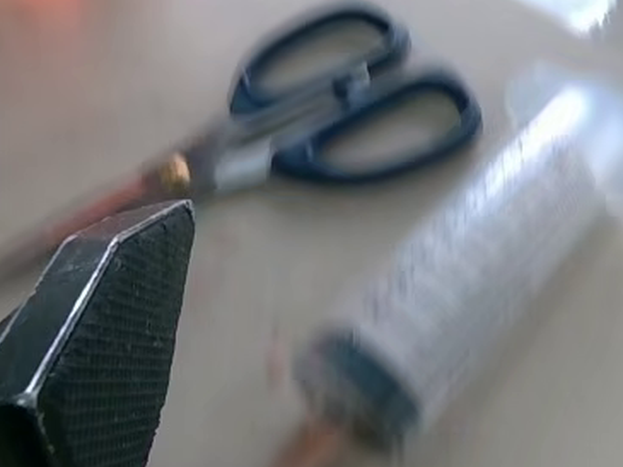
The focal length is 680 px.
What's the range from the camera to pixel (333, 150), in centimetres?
21.0 centimetres
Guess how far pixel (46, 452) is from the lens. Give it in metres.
0.063 metres
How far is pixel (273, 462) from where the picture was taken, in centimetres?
15.2 centimetres
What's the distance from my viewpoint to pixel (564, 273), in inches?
6.8 inches
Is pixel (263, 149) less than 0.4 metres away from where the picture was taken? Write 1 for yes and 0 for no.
1
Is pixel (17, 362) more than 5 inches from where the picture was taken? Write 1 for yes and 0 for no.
0
